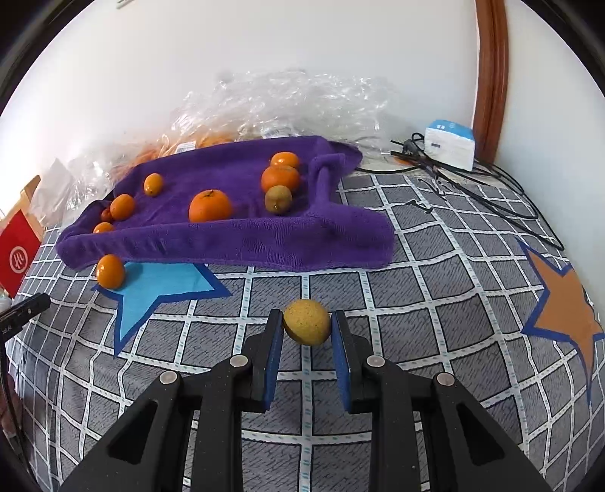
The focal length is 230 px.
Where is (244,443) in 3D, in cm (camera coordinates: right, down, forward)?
(-3.3, 9.8, 9.0)

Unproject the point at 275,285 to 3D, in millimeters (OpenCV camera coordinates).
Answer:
(-23, 20, 167)

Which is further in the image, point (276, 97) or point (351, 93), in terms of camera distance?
point (276, 97)

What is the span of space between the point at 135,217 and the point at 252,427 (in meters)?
0.29

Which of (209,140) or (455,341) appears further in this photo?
(209,140)

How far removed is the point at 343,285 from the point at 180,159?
32.9 cm

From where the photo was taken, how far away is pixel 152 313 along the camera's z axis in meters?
0.15

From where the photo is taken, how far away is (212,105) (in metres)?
0.35

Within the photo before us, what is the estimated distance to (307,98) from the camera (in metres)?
0.33

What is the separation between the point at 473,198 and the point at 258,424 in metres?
0.33

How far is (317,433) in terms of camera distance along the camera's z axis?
0.10m

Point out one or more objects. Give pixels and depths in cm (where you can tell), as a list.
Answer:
- grey checked cloth (435, 288): 14.9 cm
- small yellow fruit (306, 322): 10.8 cm
- blue star (163, 282): 17.5 cm
- orange star (563, 307)

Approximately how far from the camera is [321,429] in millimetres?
97

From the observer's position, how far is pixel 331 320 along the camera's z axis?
0.378 feet

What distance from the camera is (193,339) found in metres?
0.14

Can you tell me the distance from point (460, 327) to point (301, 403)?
109 millimetres

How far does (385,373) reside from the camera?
0.07m

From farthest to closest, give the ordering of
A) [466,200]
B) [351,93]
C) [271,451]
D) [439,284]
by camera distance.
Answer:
[351,93]
[466,200]
[439,284]
[271,451]
